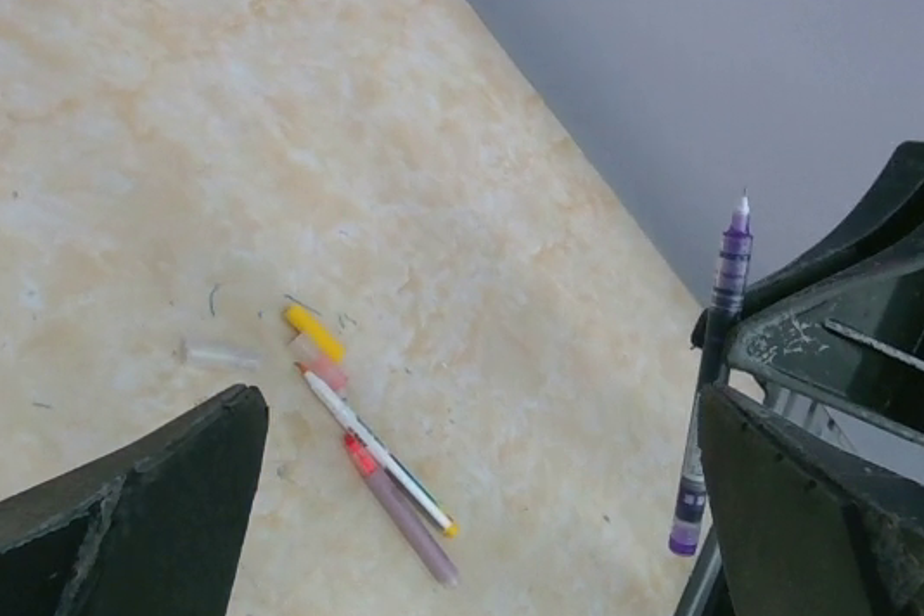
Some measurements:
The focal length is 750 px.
Assuming identical actual sizes, which would cover fewer pixels: the purple pen near 729,288 or the yellow cap near 296,314?
Answer: the yellow cap
With y measured upward from the image's bottom edge, is the y of the purple pen near 729,288 greater than the y of the thin white pen near 327,393?
Answer: yes
Pulled directly away from the camera, would the yellow cap near 296,314 lead the way ahead of the purple pen near 729,288?
Answer: yes
Seen from the camera, which direction should I sweep my arm to get from the thin white pen near 327,393 over to the purple pen near 729,288: right or left?
Answer: right
To drag a selection box from the center of the thin white pen near 327,393 to the center of the purple pen near 729,288 in top-origin pixel coordinates, would the y displacement be positive or negative?
Answer: negative
Suppose this photo were printed on window glass so it reads correctly from indoors. Seen from indoors, is the thin white pen near 327,393 to the right or left of the purple pen near 729,288?
Answer: left
